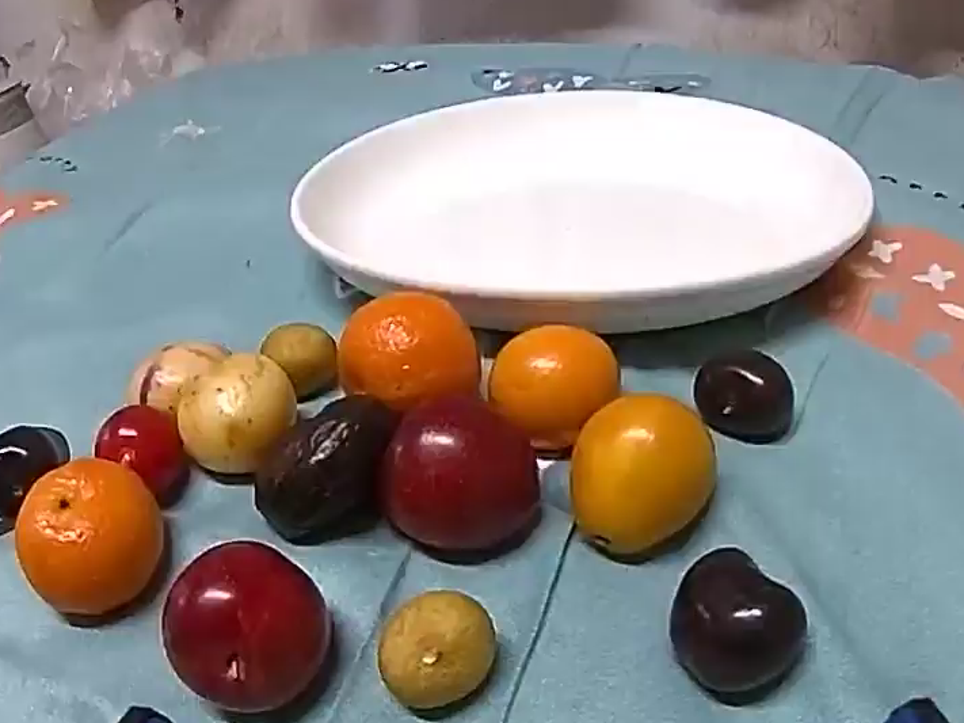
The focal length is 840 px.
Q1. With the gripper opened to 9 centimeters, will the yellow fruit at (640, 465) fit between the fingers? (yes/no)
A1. Yes.

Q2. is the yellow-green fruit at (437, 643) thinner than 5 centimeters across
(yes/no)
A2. Yes.

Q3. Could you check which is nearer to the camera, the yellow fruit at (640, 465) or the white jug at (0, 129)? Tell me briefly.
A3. The yellow fruit sits closer.

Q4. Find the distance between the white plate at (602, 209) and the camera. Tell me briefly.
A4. 37.7 centimeters from the camera.

